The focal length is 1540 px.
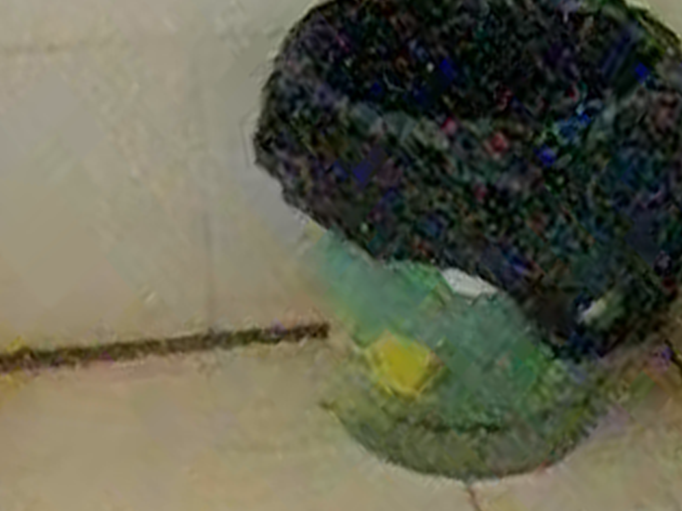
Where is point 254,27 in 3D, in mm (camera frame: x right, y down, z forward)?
(-58, -153, 1048)

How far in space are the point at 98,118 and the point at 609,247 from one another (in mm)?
358

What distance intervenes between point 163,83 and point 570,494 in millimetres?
388

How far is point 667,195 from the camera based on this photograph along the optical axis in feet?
3.305

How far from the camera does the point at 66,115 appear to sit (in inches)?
41.68

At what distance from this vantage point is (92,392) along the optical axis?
107.6 cm

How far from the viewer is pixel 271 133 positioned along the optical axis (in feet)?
3.134

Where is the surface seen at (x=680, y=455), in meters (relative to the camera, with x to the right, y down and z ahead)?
(0.219, 0.129, 0.979)

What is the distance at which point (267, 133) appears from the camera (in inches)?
37.57

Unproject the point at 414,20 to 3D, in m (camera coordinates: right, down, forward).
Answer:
(0.046, -0.146, 0.963)

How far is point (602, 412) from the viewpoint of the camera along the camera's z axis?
3.293 ft

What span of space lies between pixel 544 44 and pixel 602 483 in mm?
282

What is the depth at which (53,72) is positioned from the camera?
3.386ft

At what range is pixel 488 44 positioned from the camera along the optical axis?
3.215ft

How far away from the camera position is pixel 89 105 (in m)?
1.055
